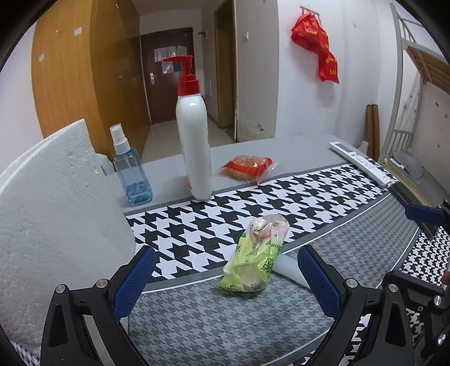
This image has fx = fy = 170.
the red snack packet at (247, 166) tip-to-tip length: 0.09 m
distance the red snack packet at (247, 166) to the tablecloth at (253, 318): 0.22 m
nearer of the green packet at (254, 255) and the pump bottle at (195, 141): The green packet
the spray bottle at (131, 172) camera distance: 0.22 m
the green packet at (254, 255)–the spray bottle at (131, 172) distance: 0.20 m
